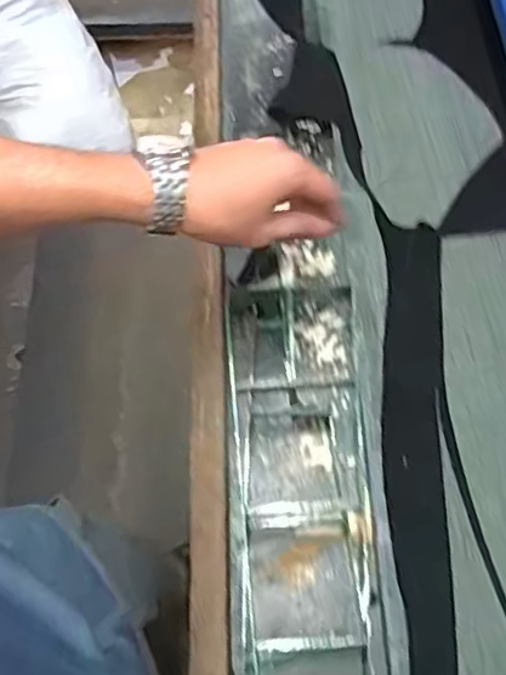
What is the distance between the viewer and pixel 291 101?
0.736 meters

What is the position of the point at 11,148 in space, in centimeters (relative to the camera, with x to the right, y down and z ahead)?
(-14.1, -11.5, 43.3)

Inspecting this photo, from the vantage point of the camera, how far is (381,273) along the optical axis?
0.627 metres

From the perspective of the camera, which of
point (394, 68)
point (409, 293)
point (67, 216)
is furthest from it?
point (394, 68)

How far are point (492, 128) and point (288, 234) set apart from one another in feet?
0.995

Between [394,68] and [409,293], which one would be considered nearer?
[409,293]

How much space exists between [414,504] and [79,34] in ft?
5.232

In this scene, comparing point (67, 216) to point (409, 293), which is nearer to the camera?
point (67, 216)

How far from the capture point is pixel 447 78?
0.712 meters

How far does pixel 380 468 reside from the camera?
569 millimetres

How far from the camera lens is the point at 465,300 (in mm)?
607

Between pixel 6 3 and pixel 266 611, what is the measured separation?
1587 mm

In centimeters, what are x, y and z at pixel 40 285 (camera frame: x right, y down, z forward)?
(-48.5, -13.1, 173.2)

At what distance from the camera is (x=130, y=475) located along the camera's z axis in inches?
58.14

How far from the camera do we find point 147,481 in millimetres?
1463

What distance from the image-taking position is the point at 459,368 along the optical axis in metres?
0.584

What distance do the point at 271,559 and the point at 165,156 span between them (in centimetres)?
31.3

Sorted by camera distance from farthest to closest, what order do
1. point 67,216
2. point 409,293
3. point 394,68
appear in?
1. point 394,68
2. point 409,293
3. point 67,216

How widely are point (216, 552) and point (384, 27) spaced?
0.564 meters

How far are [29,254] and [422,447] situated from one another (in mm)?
1369

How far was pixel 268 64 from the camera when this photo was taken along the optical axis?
77.2 cm

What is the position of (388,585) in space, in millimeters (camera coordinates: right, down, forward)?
(103, 179, 535)
